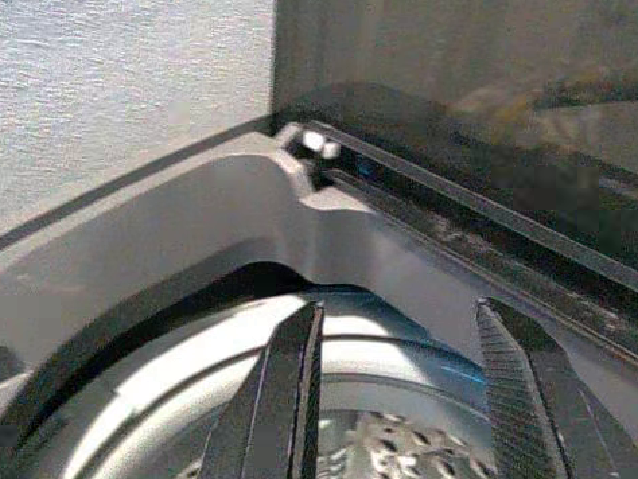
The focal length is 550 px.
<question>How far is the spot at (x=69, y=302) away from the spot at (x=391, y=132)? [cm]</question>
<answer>The real-world distance between the spot at (x=69, y=302) and the spot at (x=391, y=132) is approximately 20 centimetres.</answer>
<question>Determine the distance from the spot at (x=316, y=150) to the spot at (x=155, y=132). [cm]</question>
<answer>Measured point to point, the spot at (x=316, y=150) and the spot at (x=155, y=132) are 22 centimetres apart.</answer>
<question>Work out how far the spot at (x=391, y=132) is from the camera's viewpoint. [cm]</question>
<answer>The spot at (x=391, y=132) sits 31 centimetres from the camera.</answer>
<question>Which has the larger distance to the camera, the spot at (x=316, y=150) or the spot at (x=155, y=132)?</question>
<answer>Between the spot at (x=155, y=132) and the spot at (x=316, y=150), the one that lies farther from the camera is the spot at (x=155, y=132).</answer>
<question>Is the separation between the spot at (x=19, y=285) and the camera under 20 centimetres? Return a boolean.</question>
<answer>false</answer>
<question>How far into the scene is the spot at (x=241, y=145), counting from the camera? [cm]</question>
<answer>Seen from the camera, the spot at (x=241, y=145) lies at a depth of 34 centimetres.</answer>
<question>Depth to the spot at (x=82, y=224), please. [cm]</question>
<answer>Looking through the camera, the spot at (x=82, y=224) is about 29 centimetres away.</answer>
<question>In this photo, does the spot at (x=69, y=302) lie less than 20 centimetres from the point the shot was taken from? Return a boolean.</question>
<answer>false</answer>
